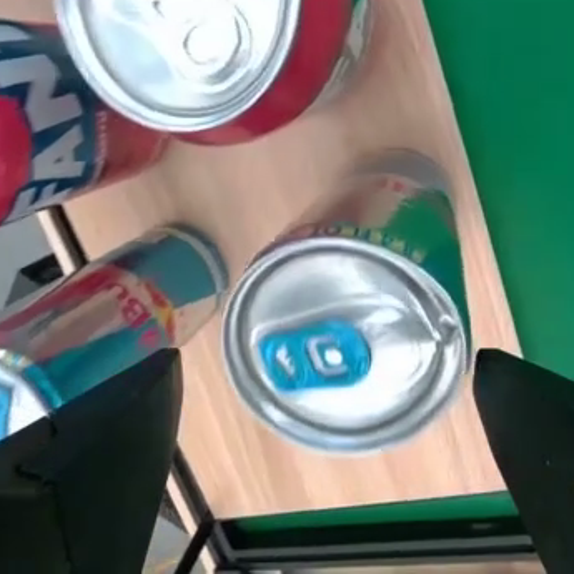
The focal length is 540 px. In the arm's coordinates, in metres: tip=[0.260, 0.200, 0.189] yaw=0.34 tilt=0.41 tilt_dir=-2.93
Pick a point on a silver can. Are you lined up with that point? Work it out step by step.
Silver can: at (346, 340)
Going straight down, the gripper lands at: (365, 327)
Gap right in the picture ≈ -0.005 m
Gap up in the picture ≈ -0.005 m
Picture right, in the arm's axes = (cos(yaw), sin(yaw)) = (cos(0.34), sin(0.34)) = (0.943, 0.333)
Picture up, in the arm's axes = (-sin(yaw), cos(yaw)) = (-0.333, 0.943)
Move = gap right × picture right + gap up × picture up = -0.005 × (0.943, 0.333) + (-0.005) × (-0.333, 0.943) = (-0.003, -0.006) m
New position = tip + move = (0.260, 0.200) + (-0.003, -0.006) = (0.257, 0.194) m
Distance to move = √((-0.003)² + (-0.006)²) = 0.007 m
Lined up (within 0.02 m)? 0.007 < 0.02, so yes
